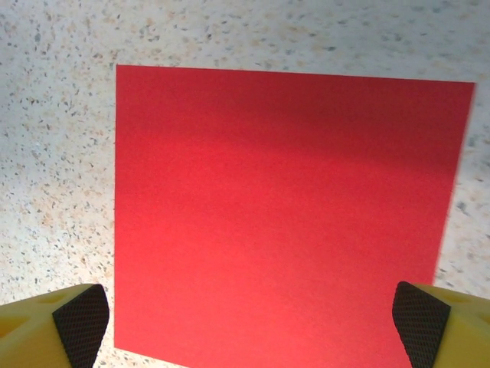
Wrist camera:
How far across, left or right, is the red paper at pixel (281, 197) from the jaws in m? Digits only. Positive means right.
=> 0.018
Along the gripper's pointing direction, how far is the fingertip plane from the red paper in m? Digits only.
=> 0.079
